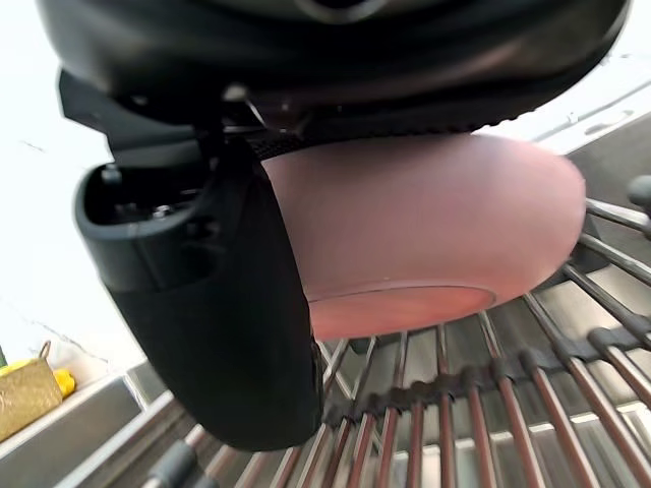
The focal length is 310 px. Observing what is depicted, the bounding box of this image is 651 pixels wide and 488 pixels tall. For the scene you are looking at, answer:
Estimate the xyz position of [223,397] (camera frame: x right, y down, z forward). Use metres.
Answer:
(-0.022, 0.031, 0.063)

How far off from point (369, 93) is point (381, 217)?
0.145 ft

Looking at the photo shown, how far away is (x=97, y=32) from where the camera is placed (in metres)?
0.040

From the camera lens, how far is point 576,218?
10.3 cm

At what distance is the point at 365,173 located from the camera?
9.0 centimetres

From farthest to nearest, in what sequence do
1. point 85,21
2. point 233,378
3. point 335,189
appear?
point 335,189 > point 233,378 > point 85,21

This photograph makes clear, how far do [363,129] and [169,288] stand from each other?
49 millimetres

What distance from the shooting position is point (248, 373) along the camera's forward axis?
6.2 centimetres

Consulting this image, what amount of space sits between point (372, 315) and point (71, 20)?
0.107 metres

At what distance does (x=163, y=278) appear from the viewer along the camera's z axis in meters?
0.049

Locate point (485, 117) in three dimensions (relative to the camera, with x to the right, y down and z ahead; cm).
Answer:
(3.1, -2.6, 6.1)

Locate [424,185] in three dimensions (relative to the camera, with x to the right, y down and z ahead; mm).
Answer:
(28, -19, 92)

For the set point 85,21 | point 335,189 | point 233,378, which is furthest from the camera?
point 335,189

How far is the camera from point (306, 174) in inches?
3.51

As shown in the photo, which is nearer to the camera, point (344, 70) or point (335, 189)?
point (344, 70)

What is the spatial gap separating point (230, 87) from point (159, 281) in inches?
1.28

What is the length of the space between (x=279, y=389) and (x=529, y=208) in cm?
9.2

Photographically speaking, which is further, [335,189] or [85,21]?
[335,189]

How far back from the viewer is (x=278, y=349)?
0.064m

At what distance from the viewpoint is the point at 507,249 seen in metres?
0.098

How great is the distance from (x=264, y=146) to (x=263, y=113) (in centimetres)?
2.1

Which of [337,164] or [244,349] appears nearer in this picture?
[244,349]

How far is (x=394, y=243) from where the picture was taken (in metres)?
0.091
